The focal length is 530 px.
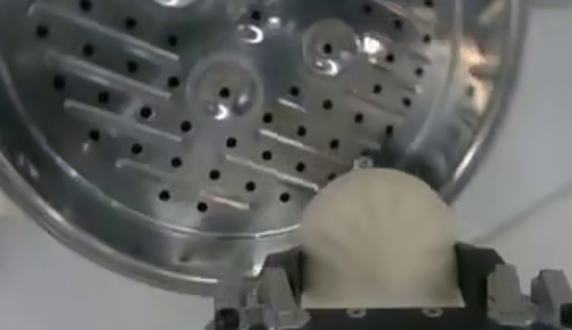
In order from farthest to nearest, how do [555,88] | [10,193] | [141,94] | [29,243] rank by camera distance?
[555,88] → [29,243] → [141,94] → [10,193]

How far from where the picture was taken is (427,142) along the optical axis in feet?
1.12

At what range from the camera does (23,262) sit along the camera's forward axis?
0.47 metres

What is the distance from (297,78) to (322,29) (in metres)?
0.04

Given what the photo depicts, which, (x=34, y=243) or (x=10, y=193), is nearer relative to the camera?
(x=10, y=193)

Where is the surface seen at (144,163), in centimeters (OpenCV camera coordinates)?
(-8.5, -0.1, 33.5)

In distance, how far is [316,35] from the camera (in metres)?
0.34

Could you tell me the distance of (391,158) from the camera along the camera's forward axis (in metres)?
0.36

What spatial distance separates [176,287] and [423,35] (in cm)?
22.3

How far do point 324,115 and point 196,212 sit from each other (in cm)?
10.3

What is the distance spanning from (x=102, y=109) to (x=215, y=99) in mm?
65

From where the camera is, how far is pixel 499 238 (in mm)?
561

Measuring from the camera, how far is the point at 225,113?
33.6 cm

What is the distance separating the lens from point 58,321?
0.49 m

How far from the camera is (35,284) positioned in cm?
47.9

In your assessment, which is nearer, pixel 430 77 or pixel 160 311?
pixel 430 77

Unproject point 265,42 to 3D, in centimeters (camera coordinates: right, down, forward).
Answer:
(-1.2, -7.7, 32.9)
